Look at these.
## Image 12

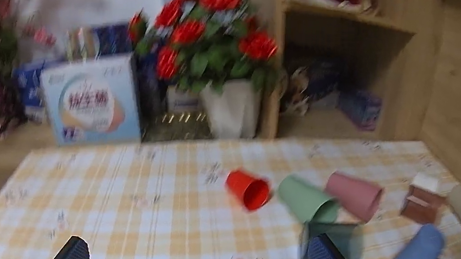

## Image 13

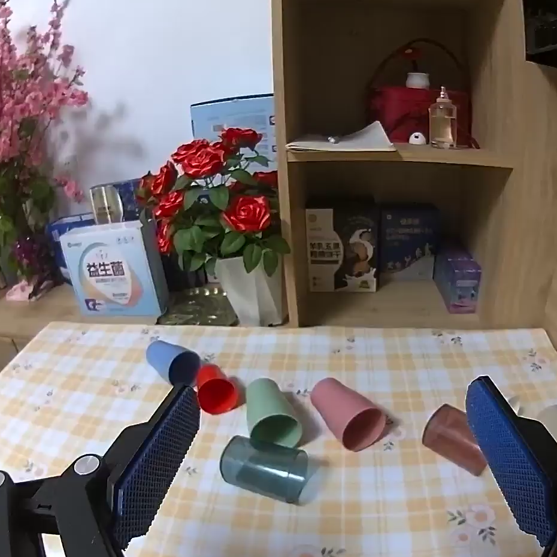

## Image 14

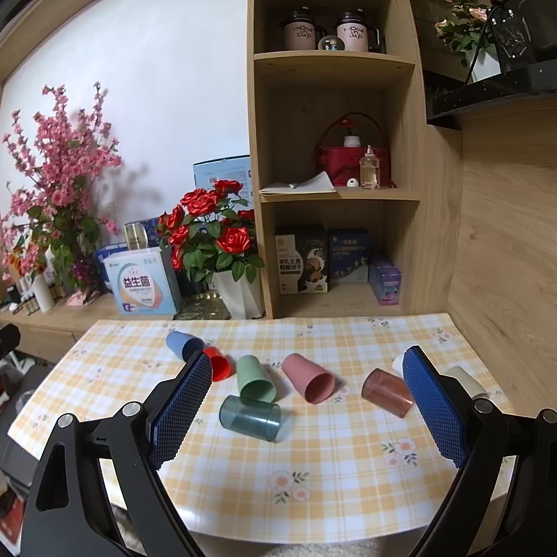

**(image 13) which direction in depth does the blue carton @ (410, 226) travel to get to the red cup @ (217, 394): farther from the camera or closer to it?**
Closer.

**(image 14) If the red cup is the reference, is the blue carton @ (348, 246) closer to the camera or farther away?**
Farther.

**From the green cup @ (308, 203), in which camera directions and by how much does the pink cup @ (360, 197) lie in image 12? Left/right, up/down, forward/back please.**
Right 10.9 centimetres / up 0.4 centimetres / forward 0.8 centimetres.

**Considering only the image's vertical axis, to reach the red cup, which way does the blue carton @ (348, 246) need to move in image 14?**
Down.

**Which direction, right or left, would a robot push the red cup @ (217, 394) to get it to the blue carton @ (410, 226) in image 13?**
Right.

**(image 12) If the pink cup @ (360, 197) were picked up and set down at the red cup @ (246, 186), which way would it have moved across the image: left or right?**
Left.

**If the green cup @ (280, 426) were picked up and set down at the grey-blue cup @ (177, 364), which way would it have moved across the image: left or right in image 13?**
Left.

